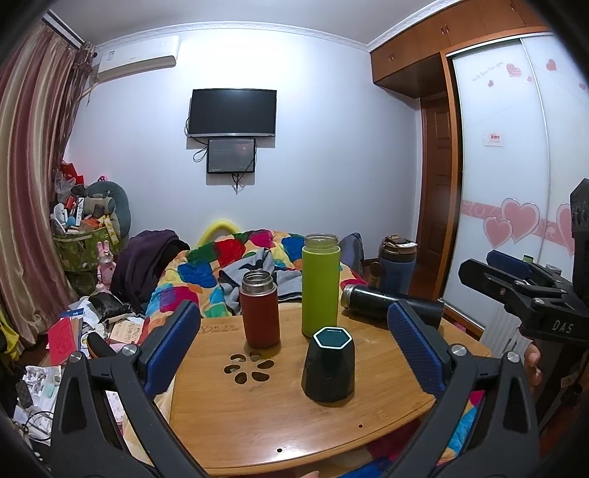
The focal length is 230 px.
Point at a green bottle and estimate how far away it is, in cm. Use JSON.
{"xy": [320, 249], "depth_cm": 34.4}
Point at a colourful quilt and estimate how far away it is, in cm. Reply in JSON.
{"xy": [191, 276], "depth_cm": 84.0}
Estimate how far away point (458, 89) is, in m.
1.068
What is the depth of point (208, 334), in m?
0.383
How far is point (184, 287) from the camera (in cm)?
75.1
